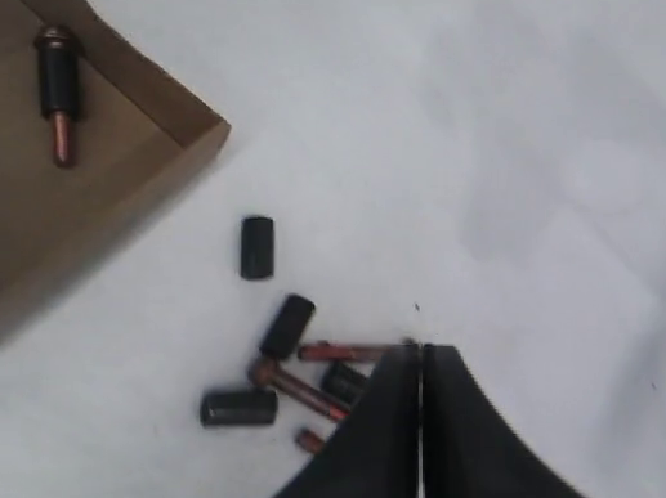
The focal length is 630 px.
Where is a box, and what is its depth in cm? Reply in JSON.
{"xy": [116, 232], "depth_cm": 29.4}
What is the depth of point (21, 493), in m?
0.267
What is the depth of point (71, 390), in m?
0.288
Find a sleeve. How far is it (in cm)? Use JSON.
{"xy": [256, 246], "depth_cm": 33.7}
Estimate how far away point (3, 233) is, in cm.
29.2
